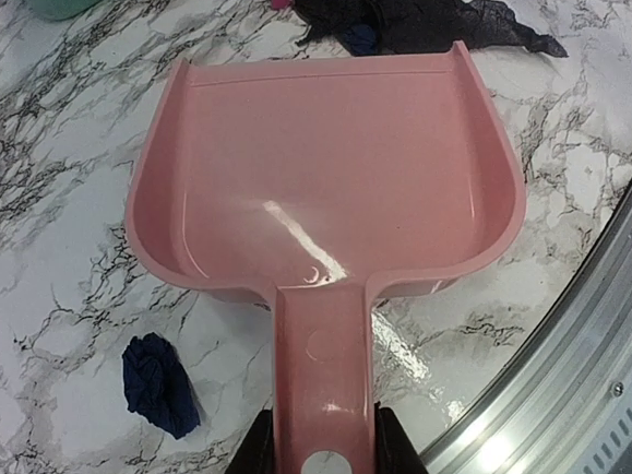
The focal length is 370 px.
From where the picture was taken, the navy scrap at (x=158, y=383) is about 17.7 cm away.
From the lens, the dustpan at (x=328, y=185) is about 14.4 cm away.
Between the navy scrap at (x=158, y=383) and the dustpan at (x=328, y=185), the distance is 13.8 cm.
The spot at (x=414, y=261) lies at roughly 13.1 cm from the camera.
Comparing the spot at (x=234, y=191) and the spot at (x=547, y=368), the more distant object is the spot at (x=547, y=368).
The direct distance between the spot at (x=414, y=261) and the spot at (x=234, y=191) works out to 7.6 cm.
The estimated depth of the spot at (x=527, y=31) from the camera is 22.7 cm.
